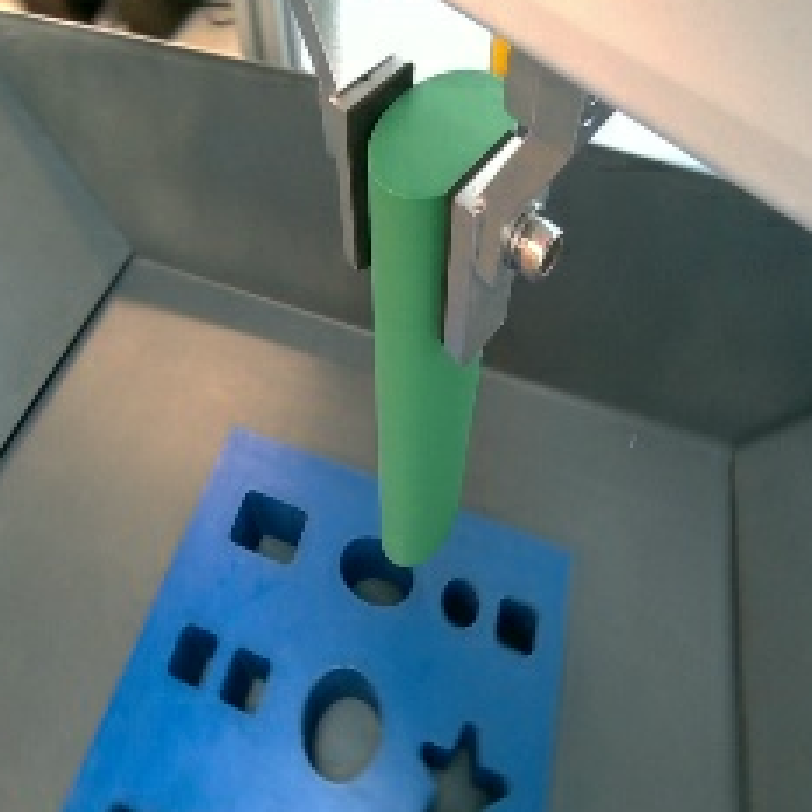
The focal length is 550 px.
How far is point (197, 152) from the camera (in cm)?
43.2
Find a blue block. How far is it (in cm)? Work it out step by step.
Location: (257, 624)
Edge pixels: (143, 634), (549, 775)
Size in the image = sqrt((549 - 143)**2 + (775 - 634)**2) = 430 px
Physical size ~ 22.7 cm
Depth = focal length * physical size / size in the image = 550 * 22.7 / 430 = 29.0 cm
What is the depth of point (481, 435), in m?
0.425
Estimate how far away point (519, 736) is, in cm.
28.3
